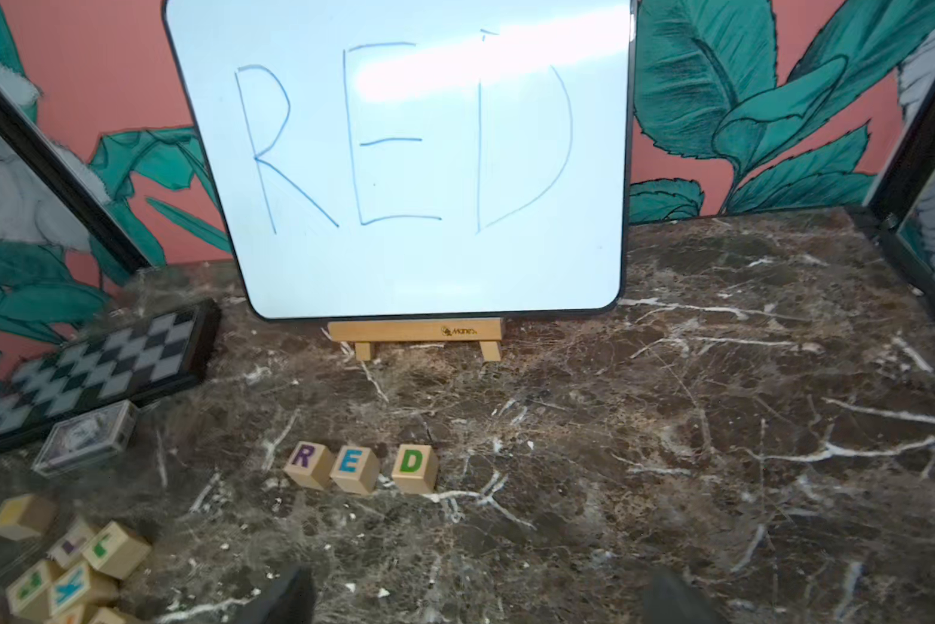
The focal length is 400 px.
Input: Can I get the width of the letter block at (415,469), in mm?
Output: 39
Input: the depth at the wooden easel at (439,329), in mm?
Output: 426
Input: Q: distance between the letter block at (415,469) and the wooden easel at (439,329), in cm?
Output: 14.1
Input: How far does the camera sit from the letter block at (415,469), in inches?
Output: 13.8
